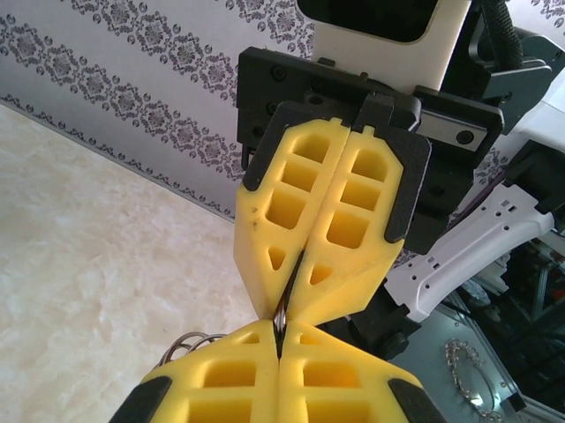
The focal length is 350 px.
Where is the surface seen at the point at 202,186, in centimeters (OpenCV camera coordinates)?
(-15.4, -5.8, 72.4)

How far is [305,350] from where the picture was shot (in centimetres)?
7.5

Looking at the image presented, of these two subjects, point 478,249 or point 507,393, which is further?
point 507,393

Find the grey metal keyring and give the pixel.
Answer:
(282, 320)

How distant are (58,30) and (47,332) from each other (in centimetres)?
51.5

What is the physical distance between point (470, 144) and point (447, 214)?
0.104 ft

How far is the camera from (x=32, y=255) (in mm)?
380

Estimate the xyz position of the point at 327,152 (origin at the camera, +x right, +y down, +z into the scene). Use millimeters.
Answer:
(16, -20, 111)

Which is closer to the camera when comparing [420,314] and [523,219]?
[523,219]

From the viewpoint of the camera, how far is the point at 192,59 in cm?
60.1

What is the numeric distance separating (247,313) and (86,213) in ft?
0.86

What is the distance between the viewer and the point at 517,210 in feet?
1.29

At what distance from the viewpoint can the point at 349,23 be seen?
0.12m

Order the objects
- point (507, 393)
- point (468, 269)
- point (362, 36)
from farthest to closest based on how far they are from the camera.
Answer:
point (507, 393), point (468, 269), point (362, 36)

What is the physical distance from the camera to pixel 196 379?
6.5 centimetres

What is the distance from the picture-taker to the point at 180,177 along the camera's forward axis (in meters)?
0.71

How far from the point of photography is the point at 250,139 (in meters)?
0.16

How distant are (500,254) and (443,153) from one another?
33.3 centimetres
